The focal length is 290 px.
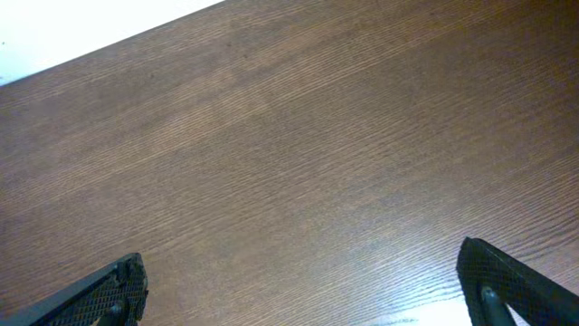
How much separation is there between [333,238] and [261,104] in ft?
0.556

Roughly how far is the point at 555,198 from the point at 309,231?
0.280 metres

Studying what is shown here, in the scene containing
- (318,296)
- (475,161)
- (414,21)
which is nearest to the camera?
(318,296)

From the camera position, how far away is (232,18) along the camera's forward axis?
353 mm

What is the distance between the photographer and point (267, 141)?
33.1 centimetres

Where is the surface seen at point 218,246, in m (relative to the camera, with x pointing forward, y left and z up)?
(0.313, 0.073, -0.091)

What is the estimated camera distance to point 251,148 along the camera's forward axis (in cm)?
33.0

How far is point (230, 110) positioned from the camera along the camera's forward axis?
0.336 meters

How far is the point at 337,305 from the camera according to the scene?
1.006 ft

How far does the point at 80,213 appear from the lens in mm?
316

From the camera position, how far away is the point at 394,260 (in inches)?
12.38

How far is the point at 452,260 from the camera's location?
316 millimetres

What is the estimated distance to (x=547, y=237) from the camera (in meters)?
0.321

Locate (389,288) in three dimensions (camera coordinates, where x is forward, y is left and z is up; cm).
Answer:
(31.0, -10.9, -13.4)

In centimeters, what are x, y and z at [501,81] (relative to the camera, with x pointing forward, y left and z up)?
(34.8, -25.7, 9.6)

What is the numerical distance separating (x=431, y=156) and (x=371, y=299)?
170mm

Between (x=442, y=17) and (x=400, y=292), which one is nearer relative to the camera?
(x=400, y=292)

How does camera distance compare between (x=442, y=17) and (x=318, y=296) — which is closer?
(x=318, y=296)

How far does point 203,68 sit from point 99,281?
30.6 centimetres

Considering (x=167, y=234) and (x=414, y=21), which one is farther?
(x=414, y=21)

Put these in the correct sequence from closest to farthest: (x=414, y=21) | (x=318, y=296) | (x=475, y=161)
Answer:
(x=318, y=296)
(x=475, y=161)
(x=414, y=21)

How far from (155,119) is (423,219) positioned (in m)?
0.321

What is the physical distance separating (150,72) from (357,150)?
0.256 m
